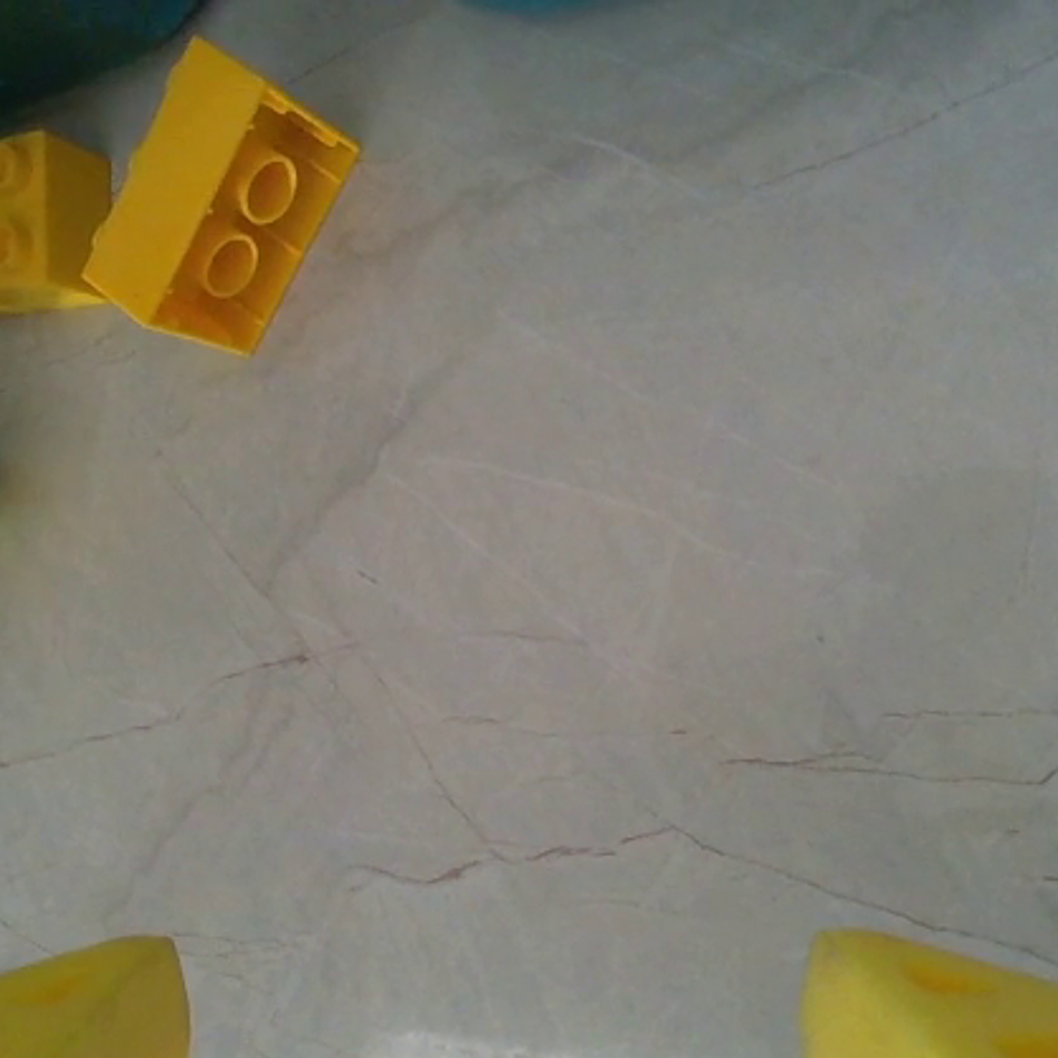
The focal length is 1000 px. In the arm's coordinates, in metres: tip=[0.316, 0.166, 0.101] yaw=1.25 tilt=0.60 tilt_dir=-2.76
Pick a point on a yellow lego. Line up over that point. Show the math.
Yellow lego: at (236, 178)
Where the gripper would land: (694, 800)
Offset right in the image ≈ -0.075 m
Offset up in the image ≈ 0.112 m
Image right, in the arm's axes = (cos(yaw), sin(yaw)) = (cos(1.25), sin(1.25)) = (0.315, 0.949)
Image up, in the arm's axes = (-sin(yaw), cos(yaw)) = (-0.949, 0.315)
Move = offset right · image right + offset up · image up = -0.075 · (0.315, 0.949) + 0.112 · (-0.949, 0.315) = (-0.130, -0.036) m
New position = tip + move = (0.316, 0.166) + (-0.130, -0.036) = (0.186, 0.130) m
Length of the move = √((-0.130)² + (-0.036)²) = 0.135 m
Lined up before the move (within 0.02 m)? 0.135 ≥ 0.02, so no
